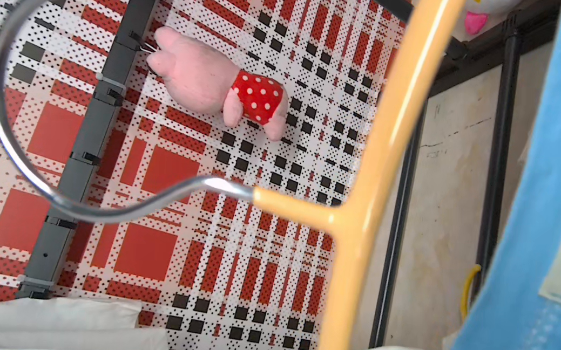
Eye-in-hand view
Query: Give the depth of the spot at pixel x=288, y=322 relative to the camera.
Result: about 64.7 centimetres
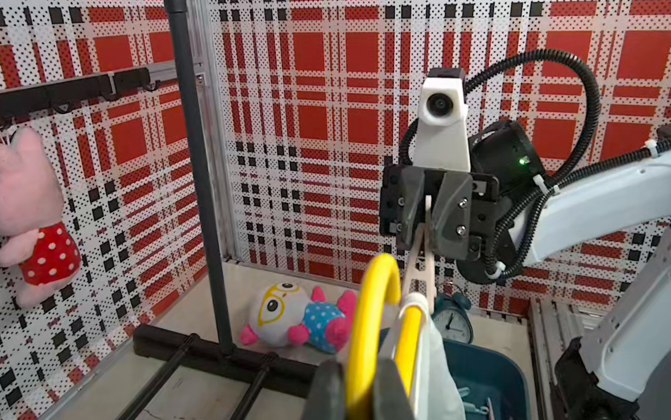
Query: Give the depth of the beige clothespin at x=418, y=251 relative to the camera.
Result: about 29.1 centimetres
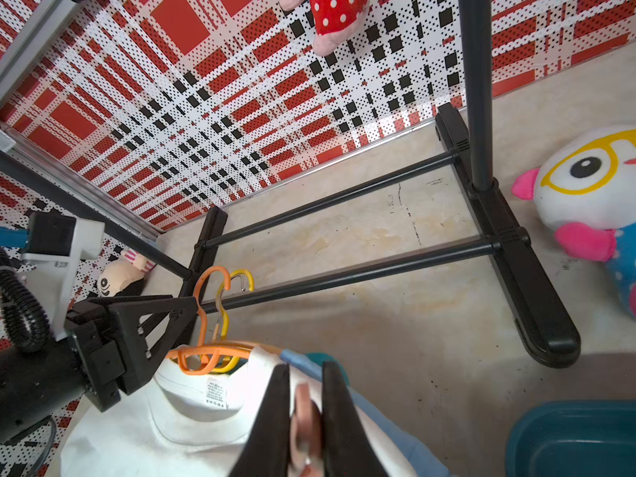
Query: Give the depth of the pink clothespin at x=305, y=412 relative to the camera.
Result: about 7.3 centimetres
